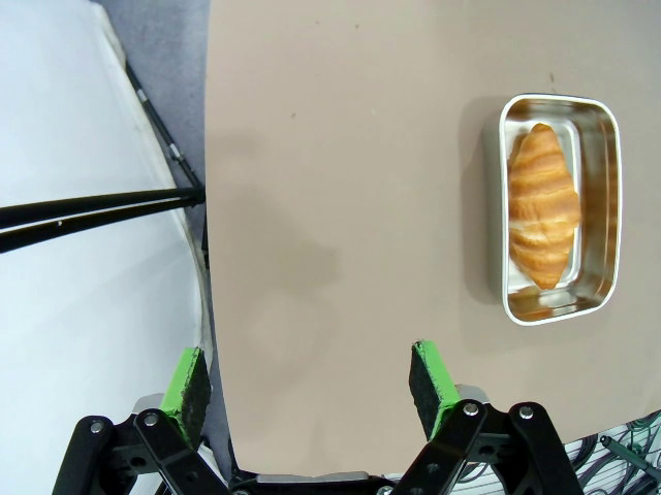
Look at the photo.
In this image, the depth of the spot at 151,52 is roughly 105.2 centimetres.
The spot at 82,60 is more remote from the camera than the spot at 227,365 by 48.7 centimetres.
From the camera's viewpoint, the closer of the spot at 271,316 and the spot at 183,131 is the spot at 271,316.
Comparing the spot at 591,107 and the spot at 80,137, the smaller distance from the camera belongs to the spot at 591,107.
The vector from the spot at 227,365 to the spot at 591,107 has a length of 40.6 centimetres.
